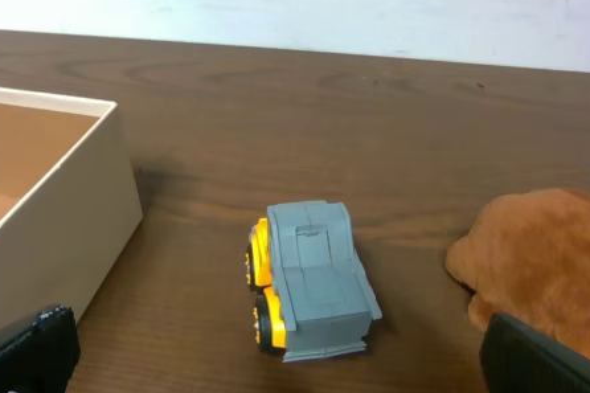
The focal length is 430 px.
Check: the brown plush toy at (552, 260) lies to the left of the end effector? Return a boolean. false
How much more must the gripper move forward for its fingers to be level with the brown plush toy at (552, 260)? Looks like 11.8 centimeters.
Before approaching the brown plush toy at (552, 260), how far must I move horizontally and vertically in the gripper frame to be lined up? The gripper should go 14.7 centimeters to the right and 5.8 centimeters down.
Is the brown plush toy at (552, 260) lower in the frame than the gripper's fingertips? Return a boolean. False.
